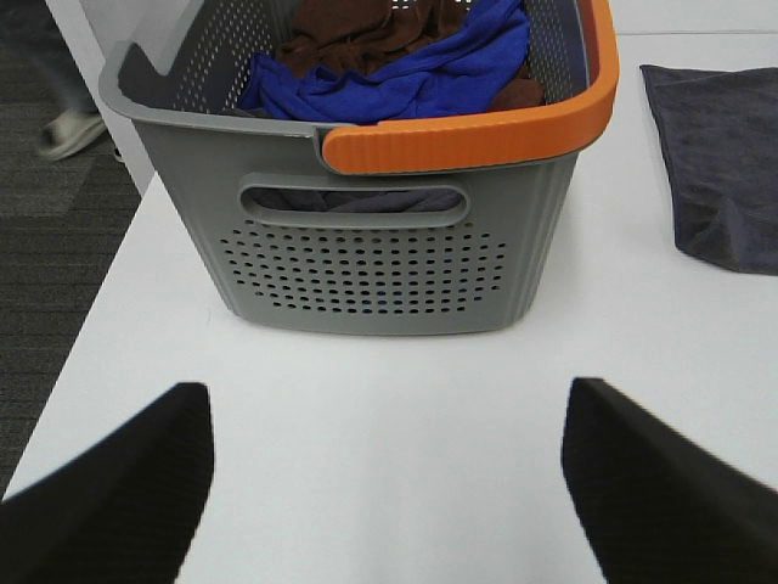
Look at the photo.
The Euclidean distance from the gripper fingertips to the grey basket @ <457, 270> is 242 millimetres.
